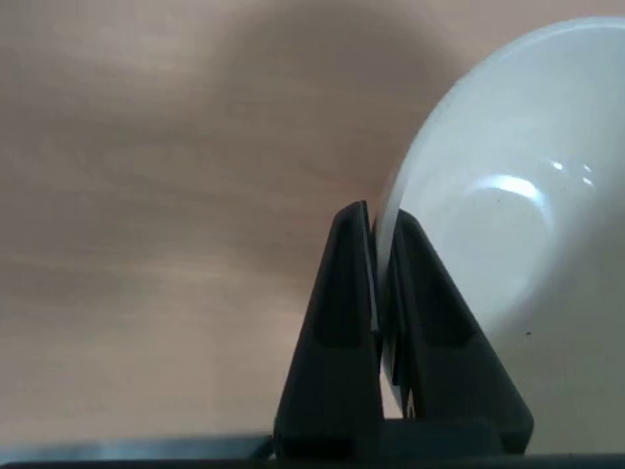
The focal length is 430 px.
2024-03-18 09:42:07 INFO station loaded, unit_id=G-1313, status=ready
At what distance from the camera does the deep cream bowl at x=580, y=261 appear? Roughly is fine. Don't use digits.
One hundred sixty-one millimetres.
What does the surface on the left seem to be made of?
It seems to be made of wood, or something with a wood-grain finish.
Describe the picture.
A black two-fingered gripper holds the rim of a glossy white bowl above a light brown wood-grain surface.
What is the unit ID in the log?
G-1313
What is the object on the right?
a white bowl
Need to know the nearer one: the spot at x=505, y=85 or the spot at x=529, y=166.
The spot at x=505, y=85.
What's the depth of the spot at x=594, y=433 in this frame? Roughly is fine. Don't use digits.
One hundred thirty-five millimetres.
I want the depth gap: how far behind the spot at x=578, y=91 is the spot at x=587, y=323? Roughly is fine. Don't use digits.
Twenty-five millimetres.
